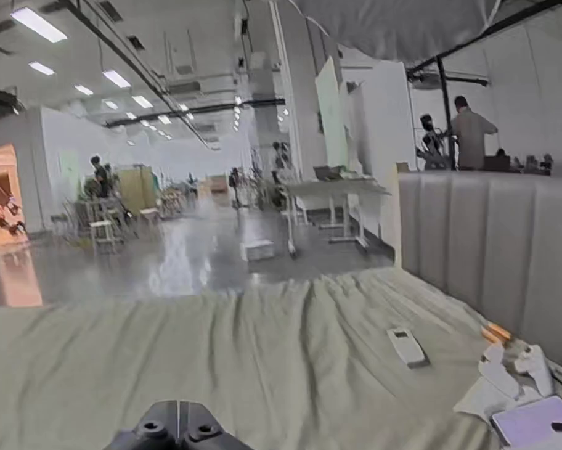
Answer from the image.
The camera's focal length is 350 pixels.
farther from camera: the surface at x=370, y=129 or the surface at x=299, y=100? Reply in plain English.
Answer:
It's the surface at x=299, y=100.
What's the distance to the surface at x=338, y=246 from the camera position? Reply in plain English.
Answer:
Close to 3.92 metres.
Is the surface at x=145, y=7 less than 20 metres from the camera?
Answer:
Yes.
